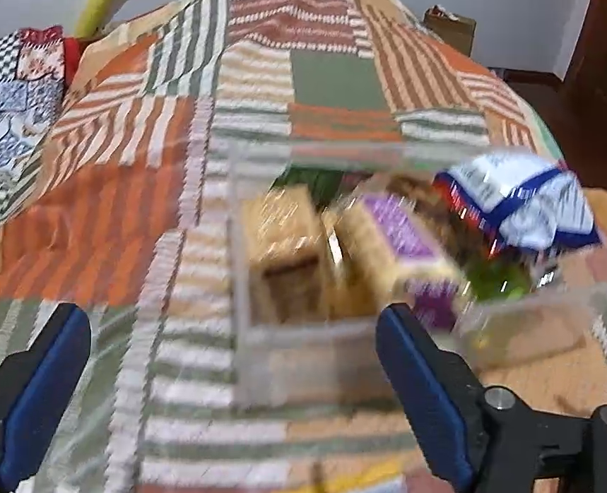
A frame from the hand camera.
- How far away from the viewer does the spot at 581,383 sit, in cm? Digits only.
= 25.5
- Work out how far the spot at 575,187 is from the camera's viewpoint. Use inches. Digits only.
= 9.7
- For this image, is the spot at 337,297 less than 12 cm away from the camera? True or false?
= false
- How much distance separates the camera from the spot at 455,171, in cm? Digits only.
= 25.9
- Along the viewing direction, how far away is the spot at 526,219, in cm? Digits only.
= 23.9
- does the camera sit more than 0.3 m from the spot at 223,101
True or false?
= true
